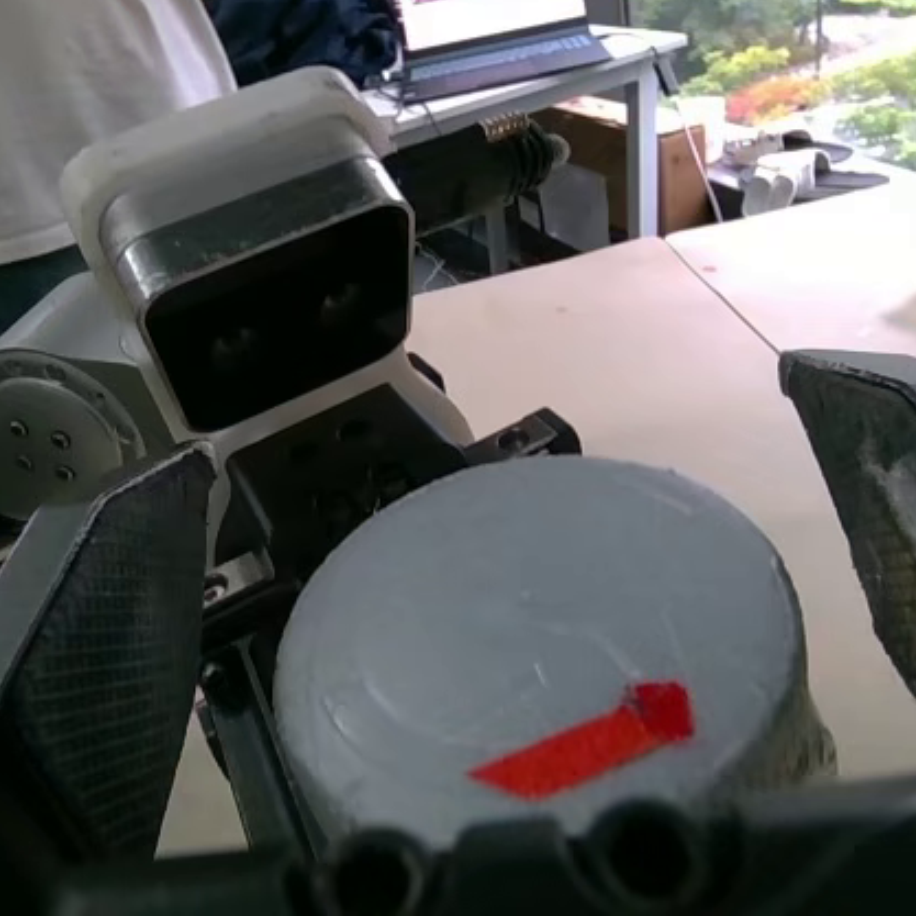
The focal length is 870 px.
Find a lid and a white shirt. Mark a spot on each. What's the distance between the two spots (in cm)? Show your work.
Lid: at (532, 629), depth ≈ 7.7 cm
White shirt: at (16, 16), depth ≈ 86.4 cm
Gap across the image ≈ 58.4 cm
Depth gap = 86.4 - 7.7 = 78.7 cm
Total distance = √(gap across the image² + depth gap²) = √(58.4² + 78.7²) = 98.0 cm
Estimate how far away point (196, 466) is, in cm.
10.2
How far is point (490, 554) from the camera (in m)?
0.086
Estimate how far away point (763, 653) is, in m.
0.079
